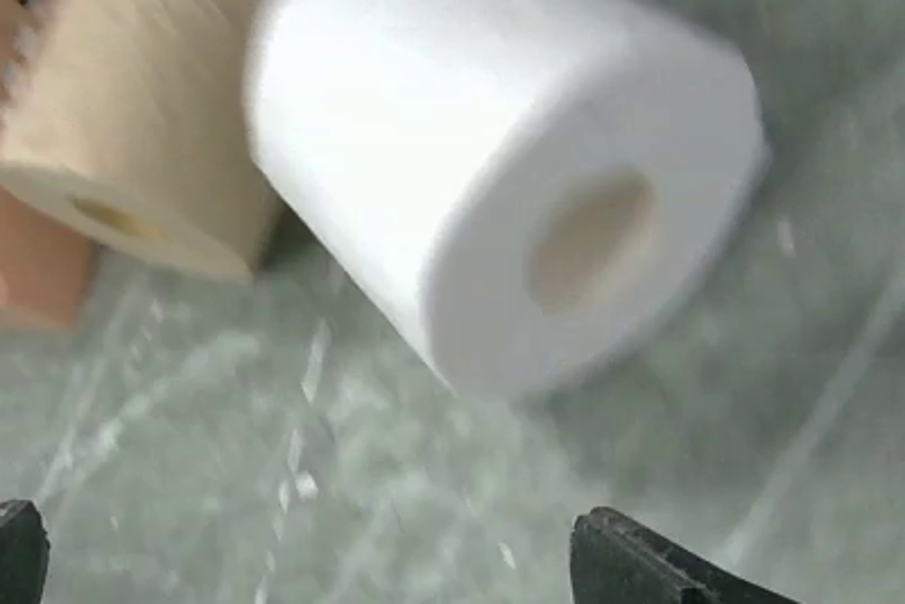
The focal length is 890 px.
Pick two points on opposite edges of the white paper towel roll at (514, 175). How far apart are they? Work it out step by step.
True size ≈ 14.1 cm
Endpoints: (255, 36), (700, 274)
Size in pixels = √((700 - 255)² + (274 - 36)²) = 505 px
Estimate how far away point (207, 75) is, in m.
0.307
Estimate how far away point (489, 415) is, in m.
0.293
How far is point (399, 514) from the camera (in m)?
0.304
